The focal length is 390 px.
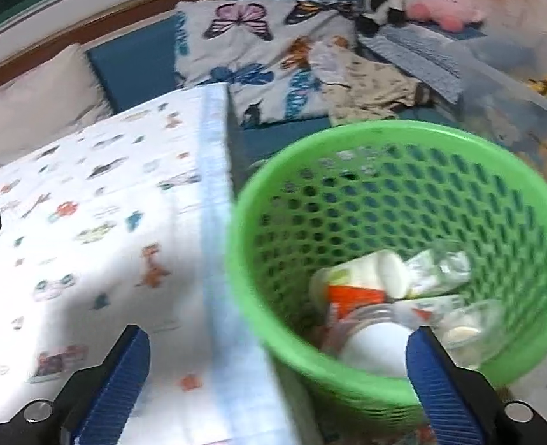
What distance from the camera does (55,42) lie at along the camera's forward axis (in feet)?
4.443

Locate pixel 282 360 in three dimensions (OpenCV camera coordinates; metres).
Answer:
(0.005, 0.084, 0.228)

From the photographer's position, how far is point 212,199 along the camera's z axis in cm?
35.8

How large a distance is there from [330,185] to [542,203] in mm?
204

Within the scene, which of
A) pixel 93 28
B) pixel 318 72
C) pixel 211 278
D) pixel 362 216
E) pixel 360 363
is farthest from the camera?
pixel 93 28

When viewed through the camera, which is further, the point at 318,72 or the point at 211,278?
the point at 318,72

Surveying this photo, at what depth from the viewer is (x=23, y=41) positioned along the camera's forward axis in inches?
63.83

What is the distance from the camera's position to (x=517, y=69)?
2.438 ft

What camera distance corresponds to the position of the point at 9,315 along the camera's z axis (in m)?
0.301

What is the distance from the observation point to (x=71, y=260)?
0.341 metres

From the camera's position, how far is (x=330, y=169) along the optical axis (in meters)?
0.376

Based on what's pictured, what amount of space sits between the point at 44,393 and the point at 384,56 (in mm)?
1209

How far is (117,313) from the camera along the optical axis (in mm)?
277

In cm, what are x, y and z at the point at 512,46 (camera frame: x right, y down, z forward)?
(55.0, -40.9, 71.7)

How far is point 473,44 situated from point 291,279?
67.0 centimetres

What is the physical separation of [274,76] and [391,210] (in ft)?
2.744

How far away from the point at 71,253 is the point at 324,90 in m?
0.884

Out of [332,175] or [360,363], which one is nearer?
[360,363]

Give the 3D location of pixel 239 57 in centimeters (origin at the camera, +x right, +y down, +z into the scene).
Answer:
(-10.6, -51.5, 114.6)

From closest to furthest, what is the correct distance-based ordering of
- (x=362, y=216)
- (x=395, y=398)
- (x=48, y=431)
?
(x=48, y=431), (x=395, y=398), (x=362, y=216)

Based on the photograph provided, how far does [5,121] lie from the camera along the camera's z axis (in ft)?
3.496

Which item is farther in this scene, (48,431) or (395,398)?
(395,398)

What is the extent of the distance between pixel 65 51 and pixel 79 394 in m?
1.359
